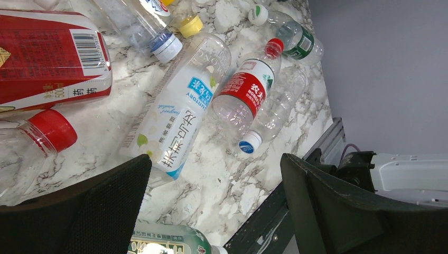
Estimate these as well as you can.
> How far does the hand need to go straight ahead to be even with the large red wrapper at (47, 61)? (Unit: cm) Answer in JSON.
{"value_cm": 4.8}
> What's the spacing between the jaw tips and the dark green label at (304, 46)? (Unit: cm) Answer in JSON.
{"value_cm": 41.2}
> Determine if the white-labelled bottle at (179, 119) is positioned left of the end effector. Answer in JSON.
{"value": true}
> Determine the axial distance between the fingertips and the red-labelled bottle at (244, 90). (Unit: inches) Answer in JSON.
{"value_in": 6.3}
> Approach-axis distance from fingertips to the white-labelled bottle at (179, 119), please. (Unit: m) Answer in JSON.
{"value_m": 0.072}
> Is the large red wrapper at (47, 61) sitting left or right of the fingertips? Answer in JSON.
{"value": "left"}
